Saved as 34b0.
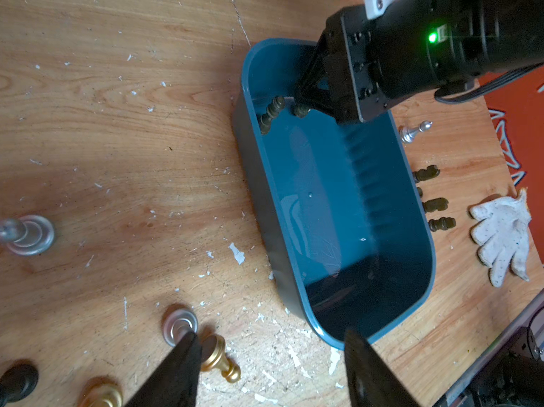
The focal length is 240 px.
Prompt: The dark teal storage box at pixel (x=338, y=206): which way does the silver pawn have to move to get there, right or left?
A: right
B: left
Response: A

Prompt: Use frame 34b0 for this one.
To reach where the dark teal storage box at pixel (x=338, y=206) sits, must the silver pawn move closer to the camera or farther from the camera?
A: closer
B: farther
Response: B

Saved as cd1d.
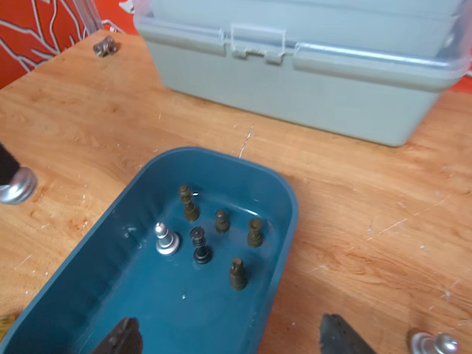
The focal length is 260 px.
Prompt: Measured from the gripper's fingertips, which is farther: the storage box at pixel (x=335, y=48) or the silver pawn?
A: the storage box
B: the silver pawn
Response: A

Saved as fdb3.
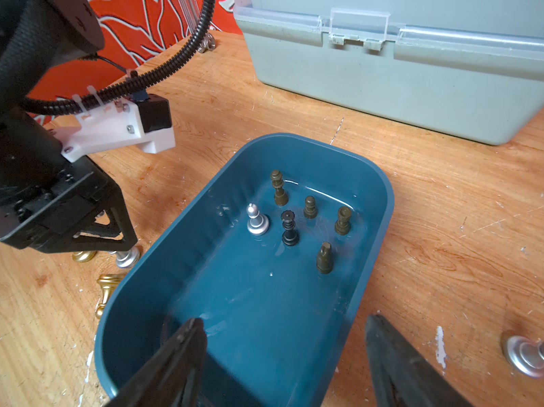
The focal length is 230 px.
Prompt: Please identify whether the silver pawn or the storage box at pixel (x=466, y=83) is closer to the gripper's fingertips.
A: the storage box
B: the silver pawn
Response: B

